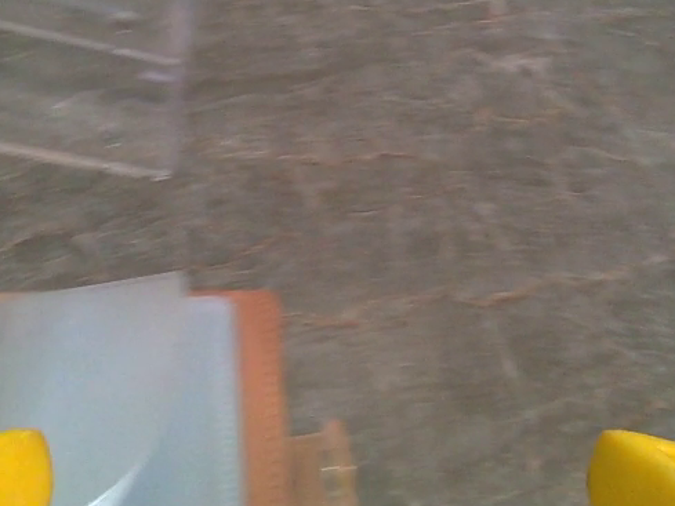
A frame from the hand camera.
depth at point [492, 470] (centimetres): 16.3
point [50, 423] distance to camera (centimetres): 12.7
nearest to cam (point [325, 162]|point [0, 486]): point [0, 486]
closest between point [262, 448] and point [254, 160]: point [262, 448]
